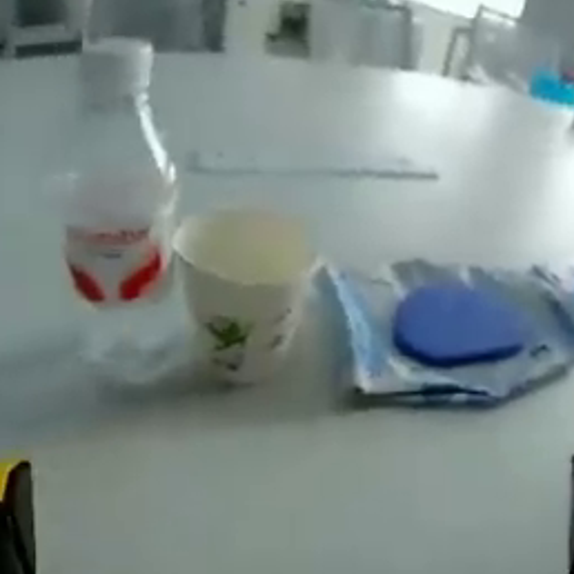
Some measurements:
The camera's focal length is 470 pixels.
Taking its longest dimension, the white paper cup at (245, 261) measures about 9.0 cm.
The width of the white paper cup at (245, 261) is 6.2 cm.
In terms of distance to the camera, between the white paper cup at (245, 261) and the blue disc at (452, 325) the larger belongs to the blue disc.
